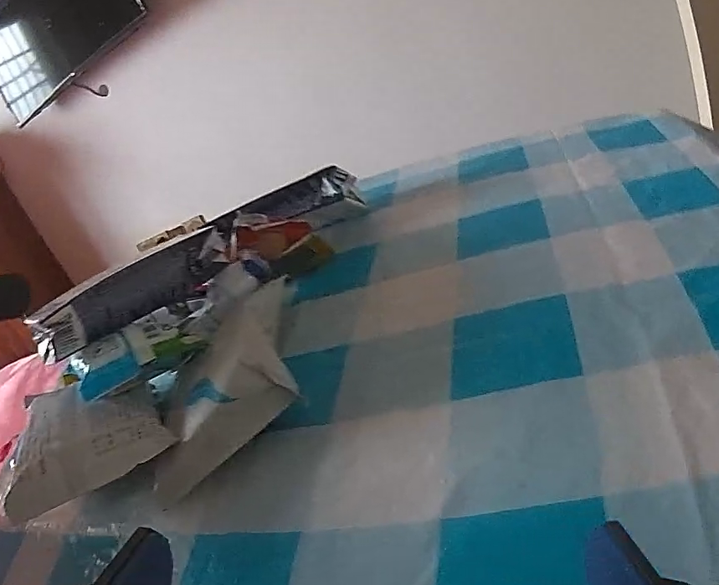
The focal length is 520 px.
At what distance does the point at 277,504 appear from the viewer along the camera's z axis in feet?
0.663

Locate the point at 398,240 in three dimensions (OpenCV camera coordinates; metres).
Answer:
(0.026, -0.036, 0.351)

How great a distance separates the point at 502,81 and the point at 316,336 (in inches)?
48.05

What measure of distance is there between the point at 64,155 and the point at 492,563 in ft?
6.668

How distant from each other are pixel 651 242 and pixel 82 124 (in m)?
1.872

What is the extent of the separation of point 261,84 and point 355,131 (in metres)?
0.314

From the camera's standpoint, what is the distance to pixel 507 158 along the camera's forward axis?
1.303ft

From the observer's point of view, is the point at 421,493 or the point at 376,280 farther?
the point at 376,280

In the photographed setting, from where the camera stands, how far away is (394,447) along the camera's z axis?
0.201 metres

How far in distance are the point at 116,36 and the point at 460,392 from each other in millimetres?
1579

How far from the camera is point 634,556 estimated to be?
8.0 cm

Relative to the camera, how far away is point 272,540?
186 millimetres

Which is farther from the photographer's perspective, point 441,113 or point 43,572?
point 441,113

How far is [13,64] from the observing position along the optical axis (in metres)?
1.396

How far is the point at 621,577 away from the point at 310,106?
1.501 metres

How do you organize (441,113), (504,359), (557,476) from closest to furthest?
(557,476)
(504,359)
(441,113)

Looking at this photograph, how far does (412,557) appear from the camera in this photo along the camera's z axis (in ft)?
0.511

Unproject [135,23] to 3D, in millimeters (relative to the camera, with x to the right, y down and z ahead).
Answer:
(-655, -821, 1278)

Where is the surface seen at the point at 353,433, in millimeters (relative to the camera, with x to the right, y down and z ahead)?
(-3, 61, 217)

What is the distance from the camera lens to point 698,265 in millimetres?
210

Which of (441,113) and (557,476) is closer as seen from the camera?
(557,476)

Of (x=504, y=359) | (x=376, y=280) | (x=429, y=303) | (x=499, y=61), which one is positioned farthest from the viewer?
(x=499, y=61)

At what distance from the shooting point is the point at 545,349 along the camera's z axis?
210 mm
